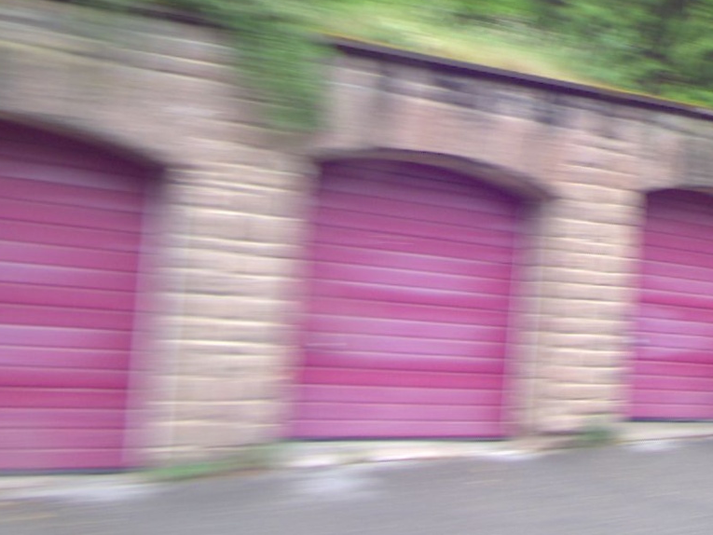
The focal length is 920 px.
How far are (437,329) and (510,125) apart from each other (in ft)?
5.72

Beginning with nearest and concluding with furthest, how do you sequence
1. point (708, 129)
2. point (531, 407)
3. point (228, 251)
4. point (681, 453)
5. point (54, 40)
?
1. point (54, 40)
2. point (228, 251)
3. point (681, 453)
4. point (531, 407)
5. point (708, 129)

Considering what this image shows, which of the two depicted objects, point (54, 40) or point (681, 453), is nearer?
point (54, 40)

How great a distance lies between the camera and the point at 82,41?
244 inches

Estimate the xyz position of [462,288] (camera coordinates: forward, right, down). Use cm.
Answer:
(781, 92, 17)

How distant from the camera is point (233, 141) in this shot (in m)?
6.60

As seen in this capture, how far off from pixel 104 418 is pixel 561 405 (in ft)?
11.9

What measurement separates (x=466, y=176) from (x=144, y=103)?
2.75 metres

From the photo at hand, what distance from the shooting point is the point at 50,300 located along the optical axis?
21.6 ft

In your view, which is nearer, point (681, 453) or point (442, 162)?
point (681, 453)

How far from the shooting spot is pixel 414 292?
7633 millimetres

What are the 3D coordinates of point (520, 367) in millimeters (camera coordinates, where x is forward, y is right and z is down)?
(7823, 1430, 837)

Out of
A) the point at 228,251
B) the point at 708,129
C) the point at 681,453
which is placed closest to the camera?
the point at 228,251

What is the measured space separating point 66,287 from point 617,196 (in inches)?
177

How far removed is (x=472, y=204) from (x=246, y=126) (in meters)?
2.16

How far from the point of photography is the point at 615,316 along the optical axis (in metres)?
8.23

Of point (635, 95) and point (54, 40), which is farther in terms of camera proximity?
point (635, 95)

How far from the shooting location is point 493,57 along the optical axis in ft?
24.0

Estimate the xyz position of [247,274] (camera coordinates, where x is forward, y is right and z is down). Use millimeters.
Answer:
(6667, -746, 47)

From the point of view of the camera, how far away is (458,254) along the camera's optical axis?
25.5 feet

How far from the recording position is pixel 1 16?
604cm

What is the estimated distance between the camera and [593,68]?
8.17m

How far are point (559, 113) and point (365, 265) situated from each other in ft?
6.77
